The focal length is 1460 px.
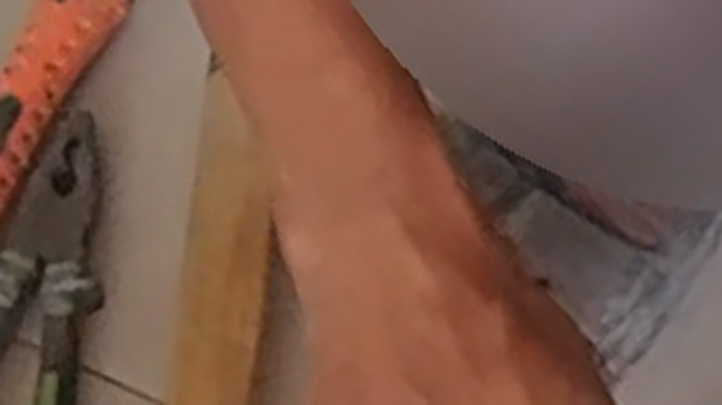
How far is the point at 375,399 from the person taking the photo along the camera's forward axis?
373 millimetres

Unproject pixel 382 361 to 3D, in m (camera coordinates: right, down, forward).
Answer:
(0.005, 0.040, 0.374)

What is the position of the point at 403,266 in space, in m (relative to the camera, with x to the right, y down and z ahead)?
(0.011, 0.016, 0.377)

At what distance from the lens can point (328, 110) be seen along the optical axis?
39.2cm

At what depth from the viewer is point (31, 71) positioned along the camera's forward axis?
59.2 cm

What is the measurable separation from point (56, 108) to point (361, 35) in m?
0.24

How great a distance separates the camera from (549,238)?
0.55 meters

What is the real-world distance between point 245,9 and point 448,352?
0.374ft

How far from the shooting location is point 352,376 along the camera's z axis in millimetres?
379

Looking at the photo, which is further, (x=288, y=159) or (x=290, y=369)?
(x=290, y=369)

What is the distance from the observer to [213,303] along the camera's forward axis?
1.805ft

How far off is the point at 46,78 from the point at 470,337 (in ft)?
0.93

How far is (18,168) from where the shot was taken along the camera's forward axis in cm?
57.9

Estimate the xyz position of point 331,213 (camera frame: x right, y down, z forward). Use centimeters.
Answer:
(-0.8, 0.3, 38.6)

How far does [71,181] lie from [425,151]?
0.785 feet

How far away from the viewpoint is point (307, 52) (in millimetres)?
395

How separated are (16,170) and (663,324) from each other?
259mm

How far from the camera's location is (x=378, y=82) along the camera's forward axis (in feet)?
1.25

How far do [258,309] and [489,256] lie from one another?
0.592 ft
